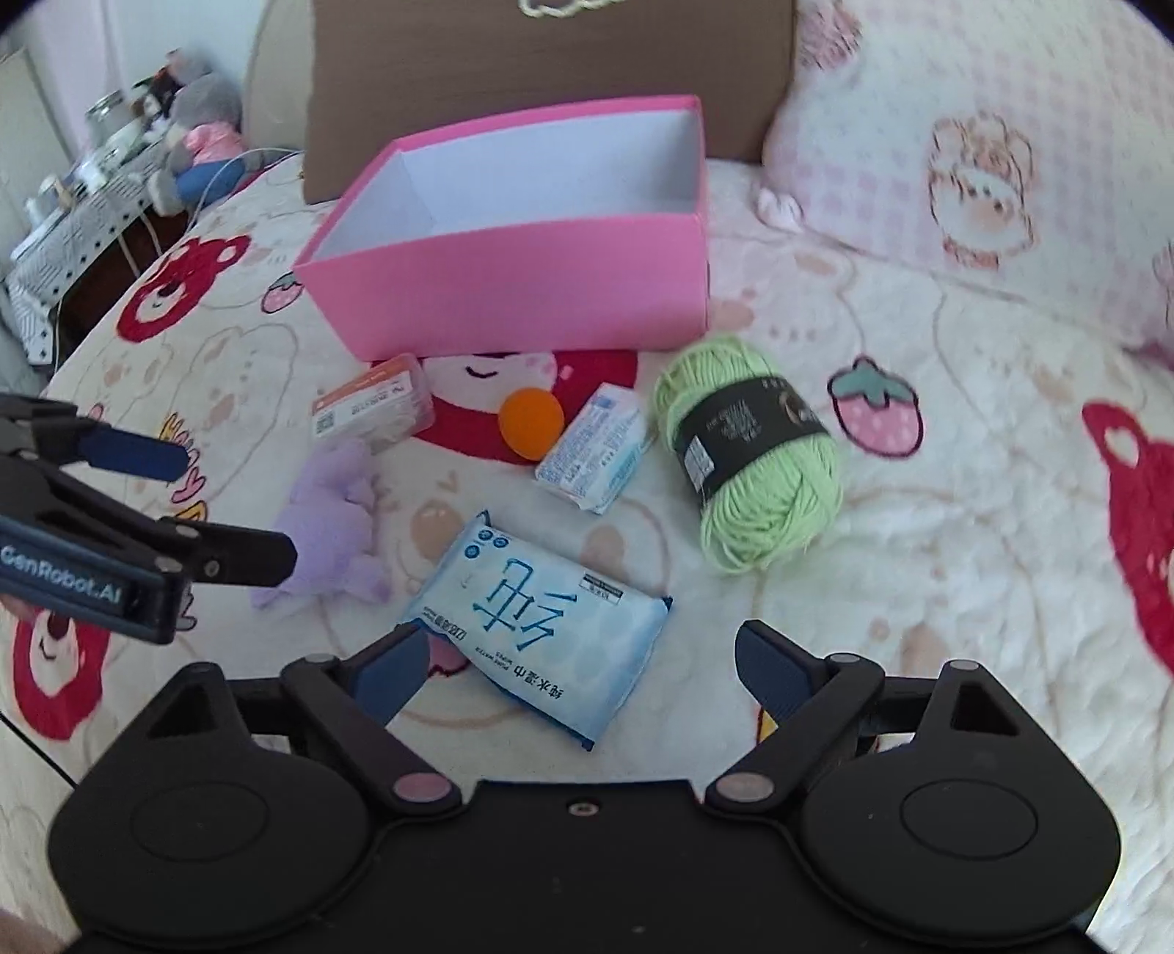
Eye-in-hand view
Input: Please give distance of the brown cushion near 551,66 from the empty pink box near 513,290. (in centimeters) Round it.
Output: Approx. 32 cm
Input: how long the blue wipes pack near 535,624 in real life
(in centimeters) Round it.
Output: Approx. 12 cm
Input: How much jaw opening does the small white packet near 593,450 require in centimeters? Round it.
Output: Approx. 5 cm
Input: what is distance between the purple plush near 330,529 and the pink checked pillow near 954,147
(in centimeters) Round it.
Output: Approx. 53 cm
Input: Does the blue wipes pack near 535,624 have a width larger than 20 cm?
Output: Nope
